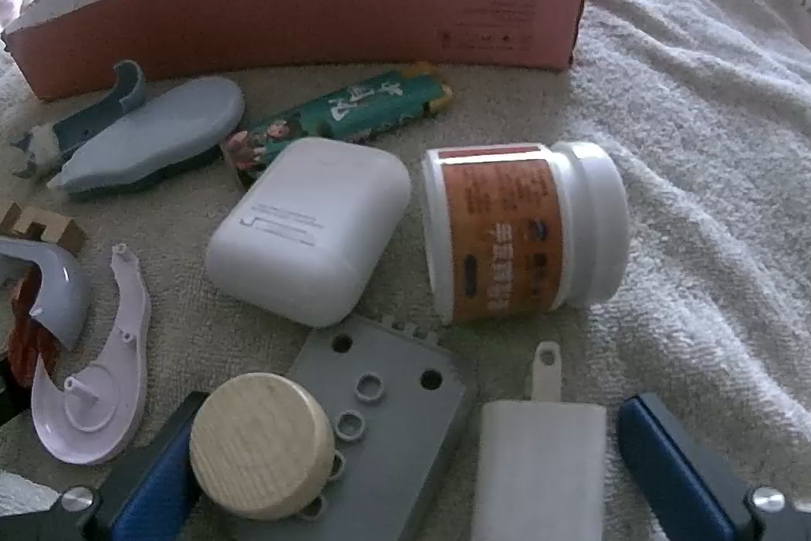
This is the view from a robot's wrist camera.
(1) Would tapping the round wooden disc near (261, 437) from the right move it closer to the middle of the image?
(A) no (B) yes
Solution: A
(2) After a horizontal flip of the picture, would the orange label near (505, 218) sit further to the left or right than the round wooden disc near (261, 437)?
(A) right (B) left
Solution: B
